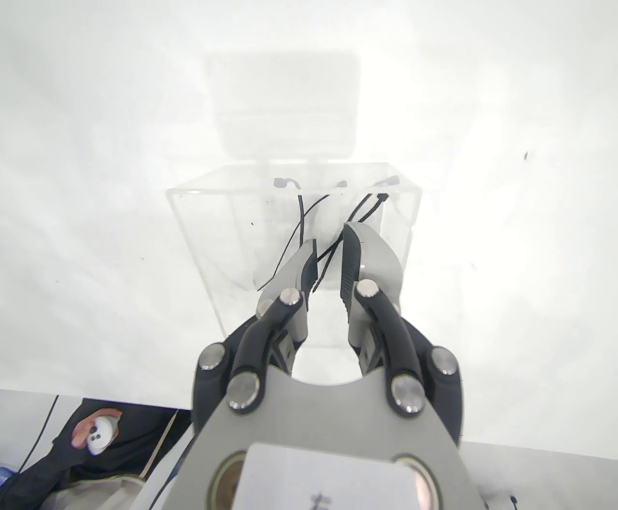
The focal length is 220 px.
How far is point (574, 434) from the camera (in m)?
0.258
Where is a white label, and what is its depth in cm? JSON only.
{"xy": [280, 477], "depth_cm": 4.2}
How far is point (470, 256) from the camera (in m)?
0.137
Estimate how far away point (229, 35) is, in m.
0.087
